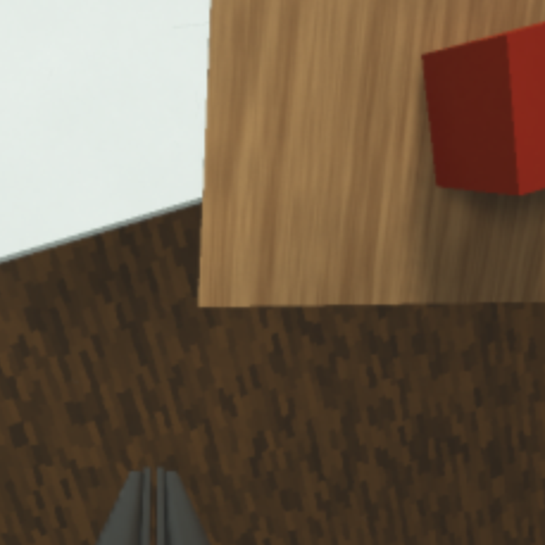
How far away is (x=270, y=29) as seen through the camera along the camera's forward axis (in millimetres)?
229

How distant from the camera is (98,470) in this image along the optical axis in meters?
1.022

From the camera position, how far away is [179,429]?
1054mm

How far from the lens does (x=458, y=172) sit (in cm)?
24.3

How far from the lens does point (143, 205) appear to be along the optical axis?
0.739 ft

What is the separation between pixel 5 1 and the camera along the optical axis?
0.661 feet
